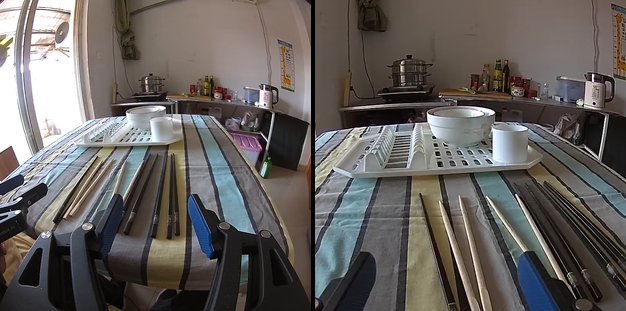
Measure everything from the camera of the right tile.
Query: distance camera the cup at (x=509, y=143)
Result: Approximately 41.0 cm
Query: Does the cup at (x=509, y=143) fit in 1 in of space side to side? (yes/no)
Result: No
